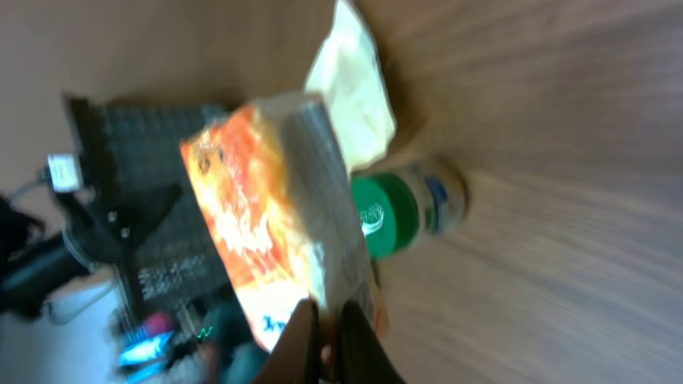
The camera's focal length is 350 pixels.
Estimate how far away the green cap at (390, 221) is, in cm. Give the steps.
Real size ≈ 5.8 cm
Edges: (377, 175), (398, 249)
Apparent size = √((398 - 377)² + (249 - 175)²) = 77 px
Distance = focal length × real size / apparent size = 350 × 5.8 / 77 = 26.4 cm
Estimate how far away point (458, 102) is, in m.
0.285
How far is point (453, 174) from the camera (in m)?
0.301
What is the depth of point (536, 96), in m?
0.235
